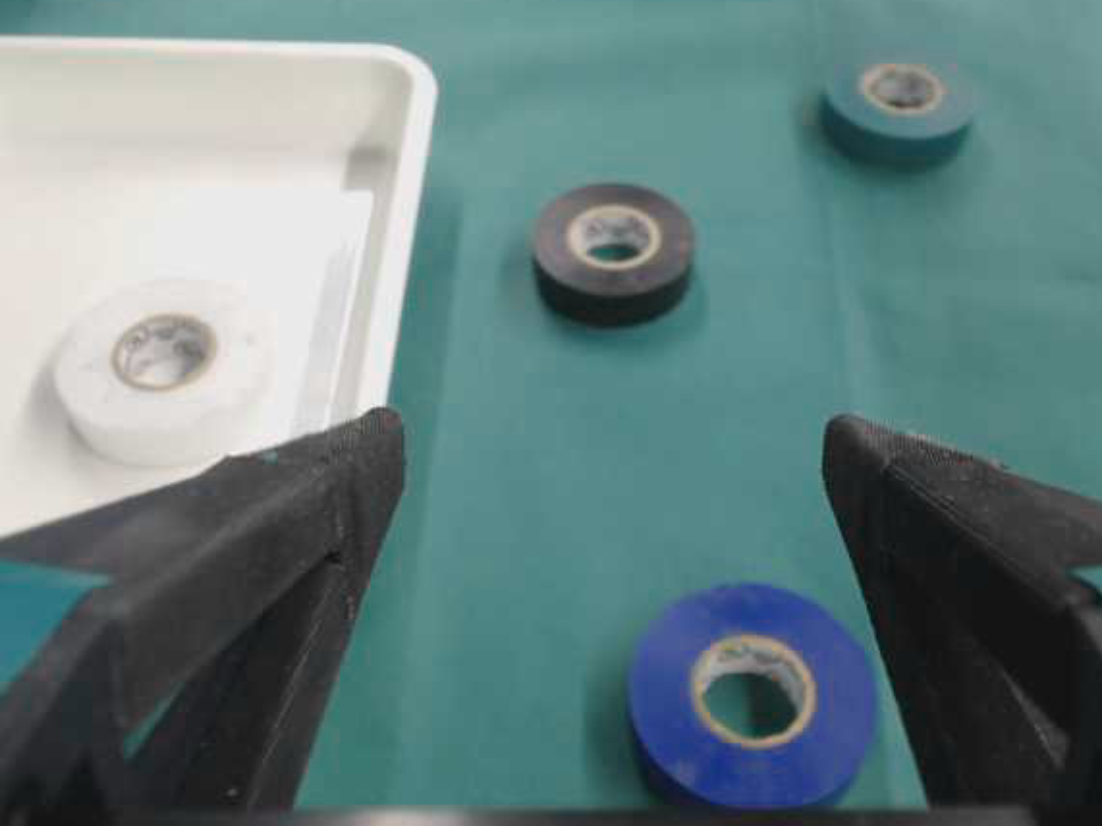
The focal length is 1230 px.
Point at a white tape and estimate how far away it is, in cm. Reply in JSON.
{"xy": [165, 365], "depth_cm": 45.2}
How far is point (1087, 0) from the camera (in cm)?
65.5
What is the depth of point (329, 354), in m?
0.474
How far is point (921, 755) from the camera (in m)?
0.132
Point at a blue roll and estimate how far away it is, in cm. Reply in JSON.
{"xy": [761, 630], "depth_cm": 38.3}
